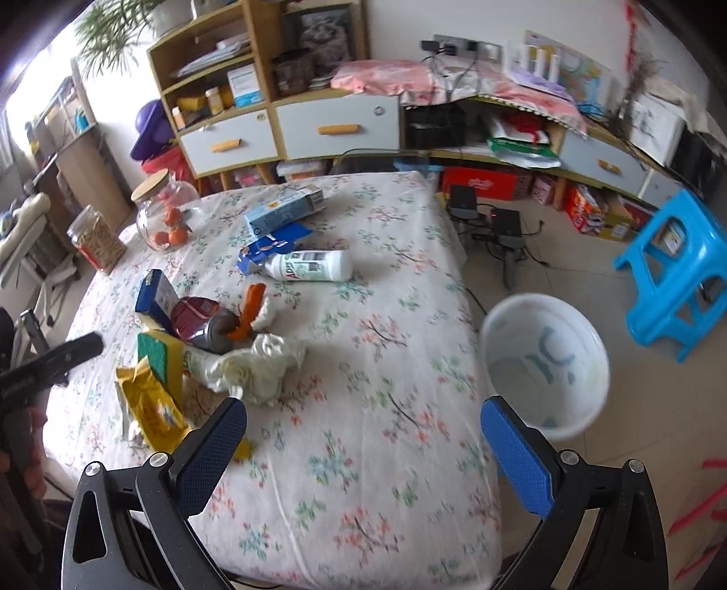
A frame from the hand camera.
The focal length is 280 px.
**Question:** What's the white bottle near (301, 265)'s width?
**Answer:** 36mm

**Question:** camera to the blue carton near (294, 204) distance pls
**Answer:** 369mm

**Question:** Tell me how far into the scene the white bottle near (301, 265) sits, measured from the camera.
**Answer:** 316mm

